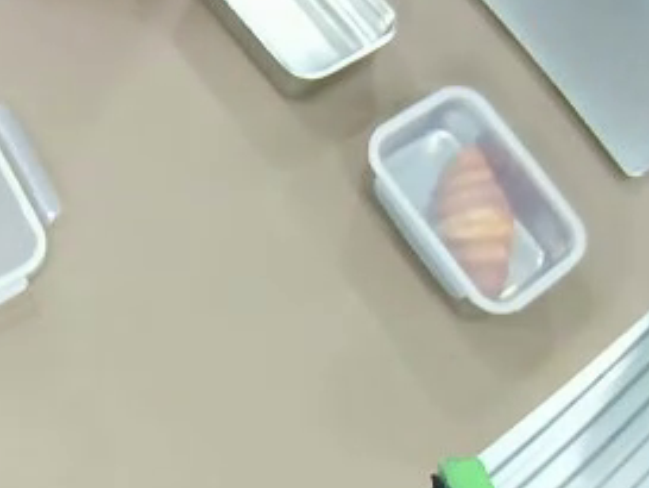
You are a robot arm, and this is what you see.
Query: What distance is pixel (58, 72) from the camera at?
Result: Around 29 inches
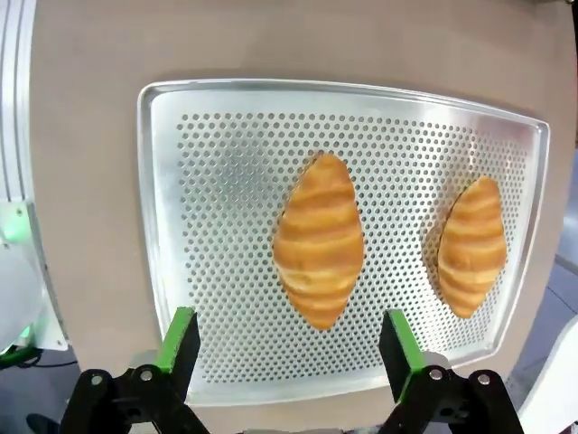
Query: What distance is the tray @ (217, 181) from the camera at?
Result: Around 10 inches
